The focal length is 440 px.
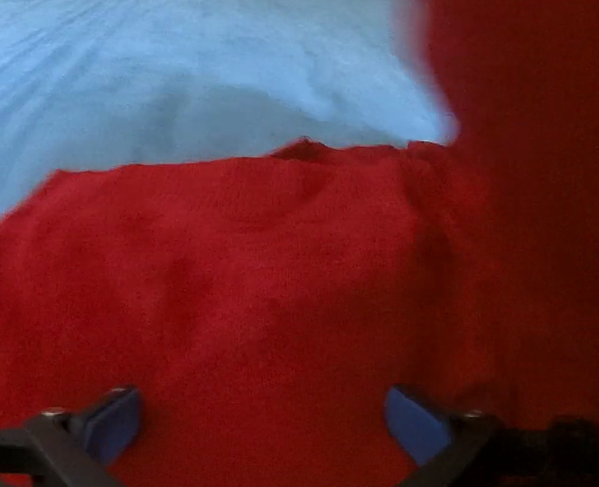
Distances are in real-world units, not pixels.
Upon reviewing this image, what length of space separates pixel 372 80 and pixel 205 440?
15.52 inches

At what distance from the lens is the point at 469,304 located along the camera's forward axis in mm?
196

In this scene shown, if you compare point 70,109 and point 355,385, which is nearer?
point 355,385

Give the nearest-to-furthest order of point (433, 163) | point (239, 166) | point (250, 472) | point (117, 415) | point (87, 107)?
1. point (117, 415)
2. point (250, 472)
3. point (239, 166)
4. point (433, 163)
5. point (87, 107)

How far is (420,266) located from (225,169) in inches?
5.02

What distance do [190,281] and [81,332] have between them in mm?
54

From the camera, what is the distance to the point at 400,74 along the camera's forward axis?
1.508 ft

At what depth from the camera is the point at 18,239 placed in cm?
20.1

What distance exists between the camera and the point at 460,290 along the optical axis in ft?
0.669

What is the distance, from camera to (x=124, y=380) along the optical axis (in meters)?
0.153

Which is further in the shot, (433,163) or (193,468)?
(433,163)

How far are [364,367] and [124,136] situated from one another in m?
0.244

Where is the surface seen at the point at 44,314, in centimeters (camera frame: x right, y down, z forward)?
(-11.3, 3.0, 16.8)

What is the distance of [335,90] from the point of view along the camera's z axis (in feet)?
1.309

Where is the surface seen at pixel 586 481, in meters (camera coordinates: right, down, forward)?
(0.057, 0.043, 0.061)

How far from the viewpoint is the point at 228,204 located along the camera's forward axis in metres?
0.233

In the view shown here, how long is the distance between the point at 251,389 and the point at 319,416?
0.028 meters

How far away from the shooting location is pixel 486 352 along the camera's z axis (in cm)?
17.7

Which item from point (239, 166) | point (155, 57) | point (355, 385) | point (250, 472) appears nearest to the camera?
point (250, 472)

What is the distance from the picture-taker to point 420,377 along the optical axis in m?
0.167

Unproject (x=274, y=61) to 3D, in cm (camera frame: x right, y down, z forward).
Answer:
(-2.4, -19.9, 44.3)

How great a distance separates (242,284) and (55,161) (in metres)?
0.185

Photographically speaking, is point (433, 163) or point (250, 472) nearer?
point (250, 472)
